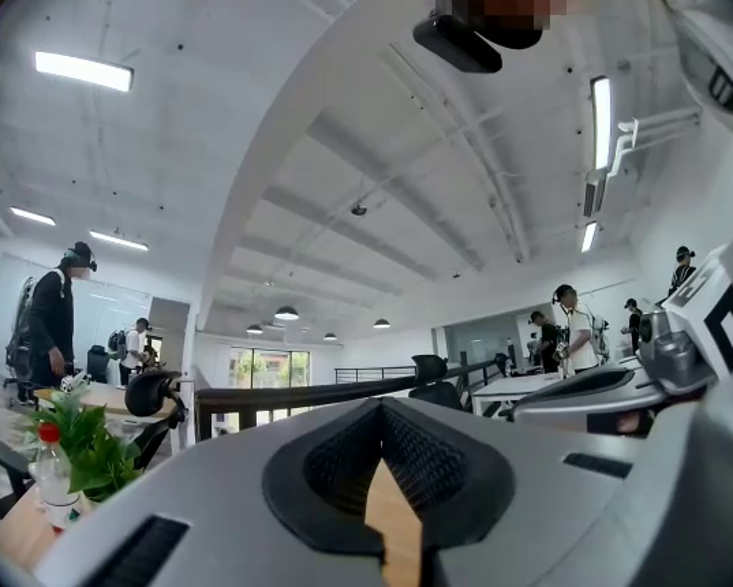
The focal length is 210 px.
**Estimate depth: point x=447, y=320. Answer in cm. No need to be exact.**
Approx. 575 cm

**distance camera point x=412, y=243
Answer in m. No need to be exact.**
Approx. 4.66 m

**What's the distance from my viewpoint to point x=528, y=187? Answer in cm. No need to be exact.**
Approx. 259 cm

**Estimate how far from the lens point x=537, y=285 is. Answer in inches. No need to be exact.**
Approx. 171 in

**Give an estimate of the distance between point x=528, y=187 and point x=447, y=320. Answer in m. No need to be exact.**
Approx. 4.06 m

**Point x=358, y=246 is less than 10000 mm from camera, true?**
Yes

